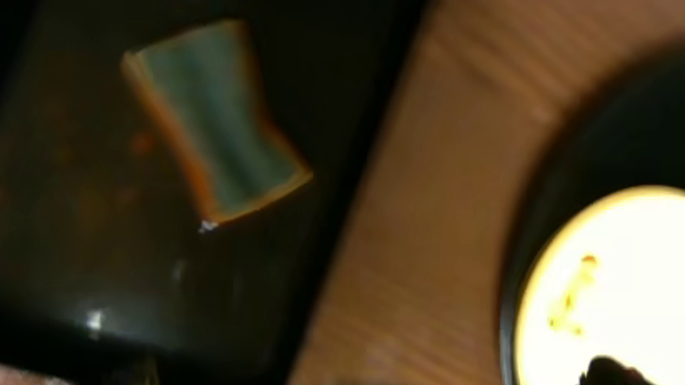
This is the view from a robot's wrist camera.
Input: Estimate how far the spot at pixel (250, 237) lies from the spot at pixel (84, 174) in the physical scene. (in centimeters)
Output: Best guess: 8.9 centimeters.
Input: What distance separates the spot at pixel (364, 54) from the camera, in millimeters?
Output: Estimated at 303 millimeters.
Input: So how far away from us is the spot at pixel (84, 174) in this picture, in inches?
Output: It's about 11.0 inches away.
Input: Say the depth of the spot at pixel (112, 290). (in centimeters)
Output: I'd say 28.5 centimeters.
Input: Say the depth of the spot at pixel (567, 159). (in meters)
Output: It's 0.324 meters away.
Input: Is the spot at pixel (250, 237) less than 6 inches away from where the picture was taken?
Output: no
